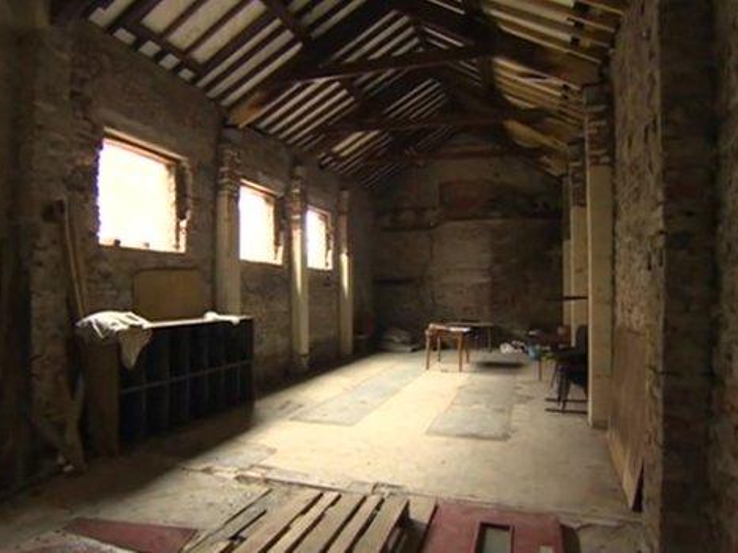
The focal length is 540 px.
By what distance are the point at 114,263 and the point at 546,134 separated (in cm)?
630

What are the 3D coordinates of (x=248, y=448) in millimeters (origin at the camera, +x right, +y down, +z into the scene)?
(-1036, 1471, 4575)

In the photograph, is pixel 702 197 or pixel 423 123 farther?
pixel 423 123

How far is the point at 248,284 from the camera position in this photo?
24.9 feet

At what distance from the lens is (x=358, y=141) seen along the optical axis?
10053 millimetres

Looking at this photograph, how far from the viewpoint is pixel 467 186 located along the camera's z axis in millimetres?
12669

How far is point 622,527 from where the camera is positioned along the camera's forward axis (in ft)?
10.3

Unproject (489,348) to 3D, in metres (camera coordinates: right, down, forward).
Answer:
(2.60, 1.57, 11.70)

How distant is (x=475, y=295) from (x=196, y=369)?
826 cm

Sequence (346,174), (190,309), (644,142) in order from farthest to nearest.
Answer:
1. (346,174)
2. (190,309)
3. (644,142)

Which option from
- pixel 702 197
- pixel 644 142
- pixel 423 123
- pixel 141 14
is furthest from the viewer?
pixel 423 123

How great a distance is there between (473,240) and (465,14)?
7044mm

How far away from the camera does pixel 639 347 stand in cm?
375

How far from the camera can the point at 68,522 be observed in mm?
3090

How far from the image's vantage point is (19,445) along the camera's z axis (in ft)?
12.3

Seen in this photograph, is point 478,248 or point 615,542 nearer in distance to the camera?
point 615,542

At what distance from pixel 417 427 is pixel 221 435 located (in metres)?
1.87

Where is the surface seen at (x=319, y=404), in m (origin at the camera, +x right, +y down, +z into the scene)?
(-0.60, 1.52, 6.39)

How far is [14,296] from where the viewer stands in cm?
393

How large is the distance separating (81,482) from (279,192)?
549 centimetres

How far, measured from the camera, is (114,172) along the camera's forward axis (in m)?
5.32

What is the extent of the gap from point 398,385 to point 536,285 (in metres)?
5.89

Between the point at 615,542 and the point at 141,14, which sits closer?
the point at 615,542
